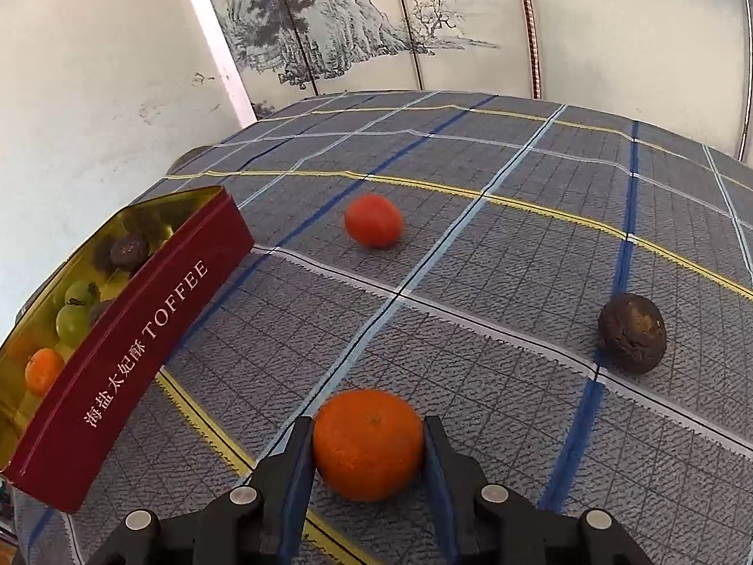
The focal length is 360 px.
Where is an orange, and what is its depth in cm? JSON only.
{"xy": [367, 438], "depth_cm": 10.1}
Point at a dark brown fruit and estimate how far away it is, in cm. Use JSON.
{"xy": [631, 327], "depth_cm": 11.2}
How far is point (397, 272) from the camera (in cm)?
19.3
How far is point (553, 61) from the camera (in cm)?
51.8
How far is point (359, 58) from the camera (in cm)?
98.4
